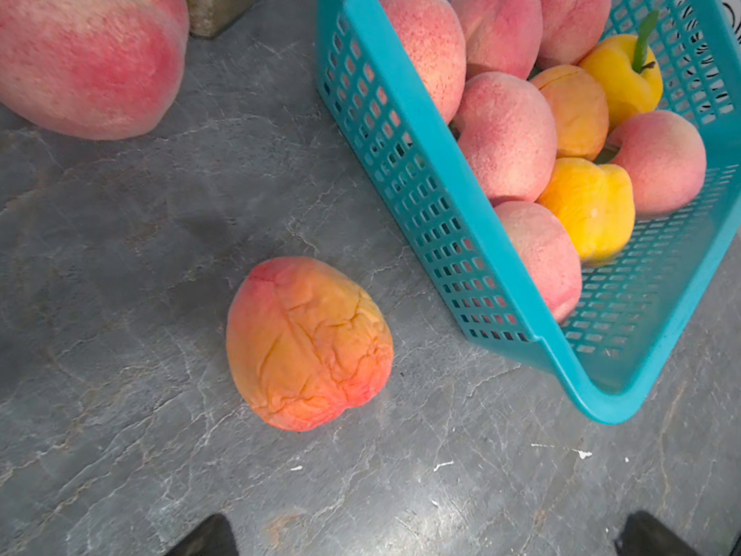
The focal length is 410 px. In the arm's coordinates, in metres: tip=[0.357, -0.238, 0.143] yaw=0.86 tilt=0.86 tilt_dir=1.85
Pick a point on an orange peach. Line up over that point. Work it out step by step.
Orange peach: at (307, 342)
Where the gripper would land: (283, 457)
Error right in the image ≈ -0.010 m (measured parallel to the ground, though from here the point appears right of the landing spot)
Error up in the image ≈ 0.048 m
Image right, in the arm's axes = (cos(yaw), sin(yaw)) = (cos(0.86), sin(0.86)) = (0.652, 0.758)
Image up, in the arm's axes = (-sin(yaw), cos(yaw)) = (-0.758, 0.652)
Move = error right · image right + error up · image up = -0.010 · (0.652, 0.758) + 0.048 · (-0.758, 0.652) = (-0.043, 0.024) m
Target = tip + move = (0.357, -0.238) + (-0.043, 0.024) = (0.314, -0.214) m
Distance to move = √((-0.043)² + 0.024²) = 0.049 m
Lined up before the move (within 0.02 m)? 0.049 ≥ 0.02, so no
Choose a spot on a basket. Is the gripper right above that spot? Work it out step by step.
Basket: at (603, 398)
Where the gripper would land: (283, 457)
Error right in the image ≈ 0.112 m
Error up in the image ≈ 0.028 m
Image right, in the arm's axes = (cos(yaw), sin(yaw)) = (cos(0.86), sin(0.86)) = (0.652, 0.758)
Image up, in the arm's axes = (-sin(yaw), cos(yaw)) = (-0.758, 0.652)
Move = error right · image right + error up · image up = 0.112 · (0.652, 0.758) + 0.028 · (-0.758, 0.652) = (0.052, 0.103) m
Target = tip + move = (0.357, -0.238) + (0.052, 0.103) = (0.409, -0.135) m
Distance to move = √(0.052² + 0.103²) = 0.115 m
Lined up (within 0.02 m)? 0.115 ≥ 0.02, so no
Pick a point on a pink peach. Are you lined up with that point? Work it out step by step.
Pink peach: at (55, 46)
Where the gripper would land: (283, 457)
Error right in the image ≈ -0.096 m
Error up in the image ≈ 0.133 m
Image right, in the arm's axes = (cos(yaw), sin(yaw)) = (cos(0.86), sin(0.86)) = (0.652, 0.758)
Image up, in the arm's axes = (-sin(yaw), cos(yaw)) = (-0.758, 0.652)
Move = error right · image right + error up · image up = -0.096 · (0.652, 0.758) + 0.133 · (-0.758, 0.652) = (-0.163, 0.014) m
Target = tip + move = (0.357, -0.238) + (-0.163, 0.014) = (0.194, -0.224) m
Distance to move = √((-0.163)² + 0.014²) = 0.164 m
Lined up (within 0.02 m)? 0.164 ≥ 0.02, so no
